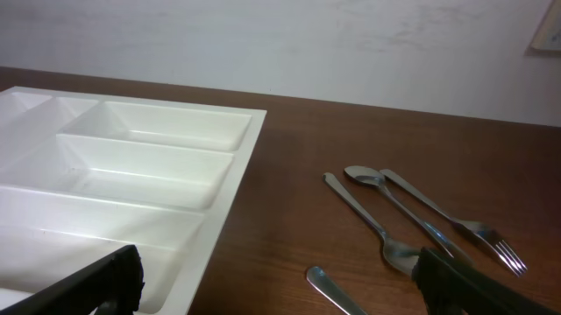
> Along the direction of approach, how far does the polished steel spoon at (363,174) lie ahead of the tips? A rough figure will do.
approx. 277 mm
> If you want to line up with the polished steel spoon at (363,174), is it a left or a right move?
right
